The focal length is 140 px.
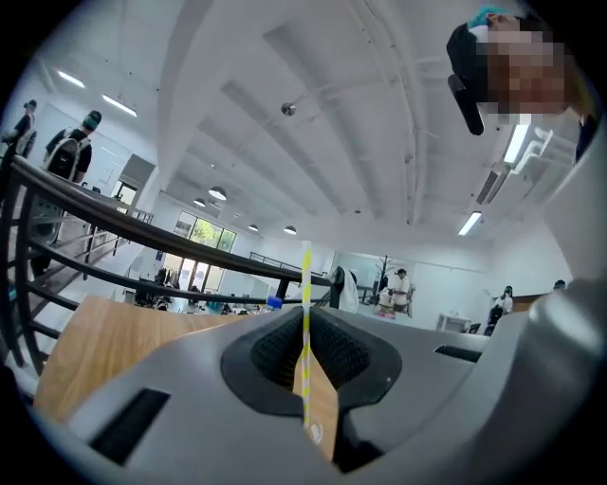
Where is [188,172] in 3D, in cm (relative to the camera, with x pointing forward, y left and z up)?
(446.1, 460.7, 267.8)

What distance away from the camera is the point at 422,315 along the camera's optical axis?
10.647ft

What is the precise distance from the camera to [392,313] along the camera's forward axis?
1.704 metres

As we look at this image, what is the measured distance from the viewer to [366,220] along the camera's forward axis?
5.278m

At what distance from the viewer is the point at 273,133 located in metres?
2.887

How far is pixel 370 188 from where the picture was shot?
12.483 feet

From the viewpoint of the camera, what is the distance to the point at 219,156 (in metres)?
3.791

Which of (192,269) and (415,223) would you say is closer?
(415,223)

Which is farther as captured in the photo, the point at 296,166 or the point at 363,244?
the point at 363,244

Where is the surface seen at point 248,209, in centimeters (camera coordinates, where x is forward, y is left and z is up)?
(680.4, 281.2, 151.7)

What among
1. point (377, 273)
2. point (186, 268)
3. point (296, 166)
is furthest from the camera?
point (186, 268)

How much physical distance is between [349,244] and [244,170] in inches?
180.59

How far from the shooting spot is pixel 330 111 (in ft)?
6.829

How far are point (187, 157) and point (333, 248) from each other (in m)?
6.379

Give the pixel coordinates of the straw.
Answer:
(306,283)

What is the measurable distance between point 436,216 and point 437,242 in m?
0.853

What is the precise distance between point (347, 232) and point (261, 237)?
410.6 centimetres

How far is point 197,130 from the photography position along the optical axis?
110.86 inches
